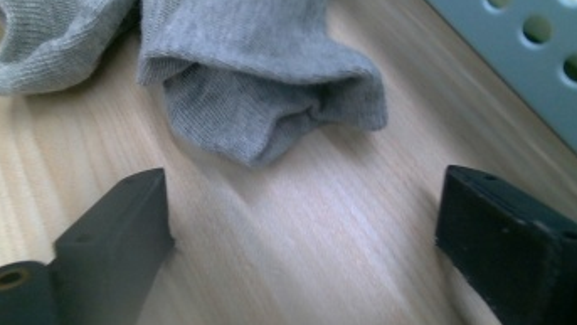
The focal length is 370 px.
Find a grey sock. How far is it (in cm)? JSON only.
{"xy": [249, 103], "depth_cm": 9.8}
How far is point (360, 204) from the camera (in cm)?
10.7
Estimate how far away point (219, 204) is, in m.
0.109
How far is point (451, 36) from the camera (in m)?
0.127
